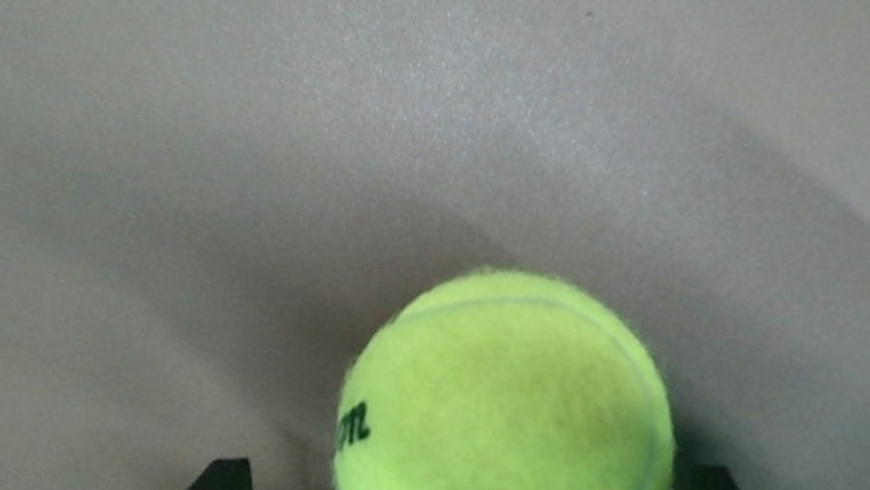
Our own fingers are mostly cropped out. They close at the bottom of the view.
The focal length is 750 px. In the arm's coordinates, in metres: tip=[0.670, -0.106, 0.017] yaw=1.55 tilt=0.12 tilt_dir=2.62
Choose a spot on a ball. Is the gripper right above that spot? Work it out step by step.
Ball: at (504, 444)
Spot straight below the gripper: (478, 483)
Error right in the image ≈ 0.005 m
Error up in the image ≈ 0.019 m
Image right, in the arm's axes = (cos(yaw), sin(yaw)) = (cos(1.55), sin(1.55)) = (0.021, 1.000)
Image up, in the arm's axes = (-sin(yaw), cos(yaw)) = (-1.000, 0.021)
Move = error right · image right + error up · image up = 0.005 · (0.021, 1.000) + 0.019 · (-1.000, 0.021) = (-0.019, 0.005) m
Goal = tip + move = (0.670, -0.106) + (-0.019, 0.005) = (0.651, -0.101) m
Length of the move = √((-0.019)² + 0.005²) = 0.01965 m
Lined up (within 0.02 m)? 0.01965 < 0.02, so yes
